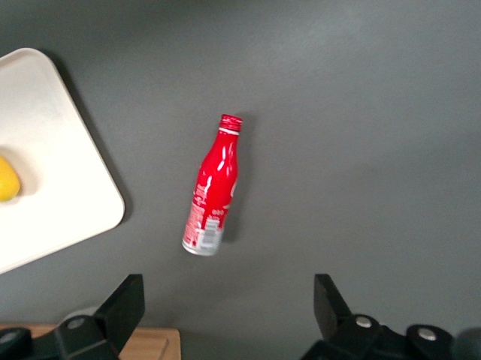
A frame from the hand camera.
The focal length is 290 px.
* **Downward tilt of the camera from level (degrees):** 79°
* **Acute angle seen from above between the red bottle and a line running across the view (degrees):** 75°
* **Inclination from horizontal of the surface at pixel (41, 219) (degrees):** 0°
